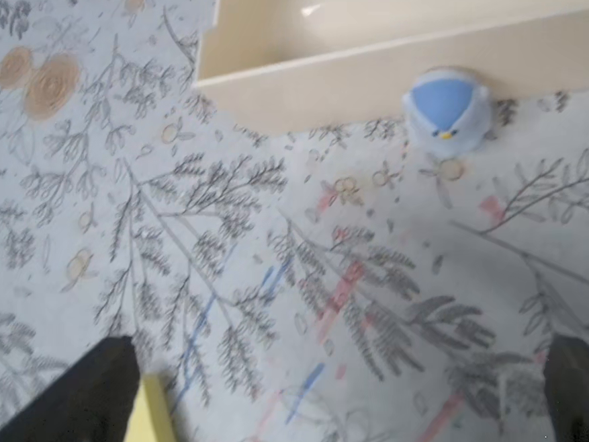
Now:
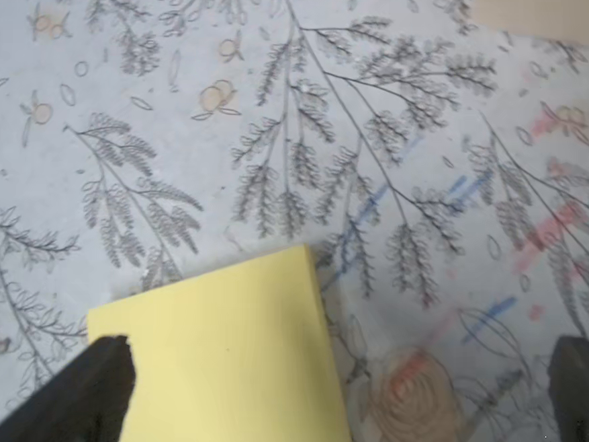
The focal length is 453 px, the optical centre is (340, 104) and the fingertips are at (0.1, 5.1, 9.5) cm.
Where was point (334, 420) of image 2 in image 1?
out of view
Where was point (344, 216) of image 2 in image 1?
[183, 337]
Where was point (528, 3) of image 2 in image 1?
[272, 112]
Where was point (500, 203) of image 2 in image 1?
[301, 281]
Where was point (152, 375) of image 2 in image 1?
out of view
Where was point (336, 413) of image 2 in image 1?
out of view
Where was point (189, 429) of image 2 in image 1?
out of view
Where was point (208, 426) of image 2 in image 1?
out of view
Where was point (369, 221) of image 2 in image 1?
[202, 333]
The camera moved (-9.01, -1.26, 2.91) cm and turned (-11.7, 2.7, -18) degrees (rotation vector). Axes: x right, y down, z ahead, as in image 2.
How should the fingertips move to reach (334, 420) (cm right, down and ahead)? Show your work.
Match in image 1: out of view, so can't triangulate
Depth ≈ 13.3 cm
Right of the camera ≈ -0.2 cm
Down from the camera ≈ 8.7 cm
Offset = (right, down, depth) − fingertips = (-0.2, 8.7, 13.3) − (0.1, 5.1, 9.5) = (-0.3, 3.6, 3.8) cm
Would closing now pinch that exact spot? no
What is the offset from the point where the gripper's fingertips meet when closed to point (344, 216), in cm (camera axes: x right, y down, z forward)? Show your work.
Match in image 1: (183, 337)
Lens distortion: small
Corrected for the turn = (183, 337) rotated by (11.7, -2.7, 18) degrees = (123, 176)
Shift in x = 123 − 344 = -221 px
Pixels from centre = 123 − 340 = -217 px
Depth = (focal length × move right − pixels from centre × move ahead) / shift = (453 × (-9.01) − (-217) × 2.91) / (-221) = (-4081.53 − (-631.47)) / (-221) = -3450.06 / (-221) = 15.6 cm
Right of the camera ≈ 0.1 cm
Down from the camera ≈ 3.6 cm
Offset = (right, down, depth) − fingertips = (0.1, 3.6, 15.6) − (0.1, 5.1, 9.5) = (0.0, -1.5, 6.1) cm
Would closing now pinch that exact spot? no
